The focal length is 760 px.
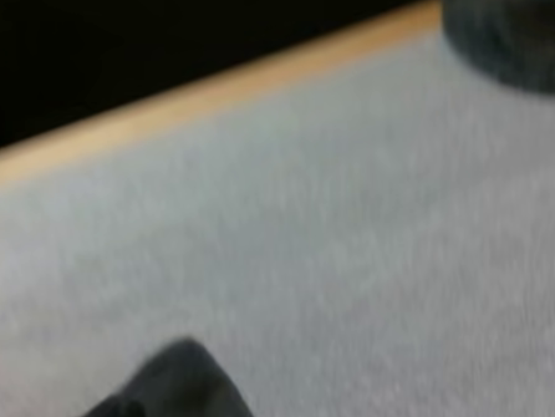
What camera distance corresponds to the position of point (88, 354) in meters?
0.577

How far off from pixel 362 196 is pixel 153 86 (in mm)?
752

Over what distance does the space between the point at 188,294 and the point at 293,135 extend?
0.670 ft

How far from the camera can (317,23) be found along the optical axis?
4.104ft

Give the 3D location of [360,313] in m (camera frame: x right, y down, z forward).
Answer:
(0.060, 0.076, 0.548)

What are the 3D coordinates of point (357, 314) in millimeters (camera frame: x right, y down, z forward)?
(58, 77, 548)

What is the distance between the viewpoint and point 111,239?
670mm

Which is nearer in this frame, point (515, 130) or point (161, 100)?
point (515, 130)

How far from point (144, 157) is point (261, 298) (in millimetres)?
234

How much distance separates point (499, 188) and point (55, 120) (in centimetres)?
94.0

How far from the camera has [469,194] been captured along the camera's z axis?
0.616 meters

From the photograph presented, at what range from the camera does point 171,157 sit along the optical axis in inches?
29.12

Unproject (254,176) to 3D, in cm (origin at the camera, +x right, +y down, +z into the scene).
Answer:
(-2.1, -2.9, 69.3)

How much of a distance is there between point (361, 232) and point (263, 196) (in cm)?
10.4

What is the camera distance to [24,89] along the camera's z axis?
1318mm

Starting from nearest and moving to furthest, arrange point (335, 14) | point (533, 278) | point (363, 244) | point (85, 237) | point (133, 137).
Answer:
point (533, 278)
point (363, 244)
point (85, 237)
point (133, 137)
point (335, 14)

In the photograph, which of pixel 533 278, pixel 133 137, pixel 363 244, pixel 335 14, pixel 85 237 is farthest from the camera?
pixel 335 14

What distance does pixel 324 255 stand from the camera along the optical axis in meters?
0.601

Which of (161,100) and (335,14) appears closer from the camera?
(161,100)

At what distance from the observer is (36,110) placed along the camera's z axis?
134.0 cm

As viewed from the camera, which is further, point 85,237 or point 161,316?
point 85,237

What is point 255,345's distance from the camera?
54.7cm

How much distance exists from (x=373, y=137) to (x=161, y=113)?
0.231 m
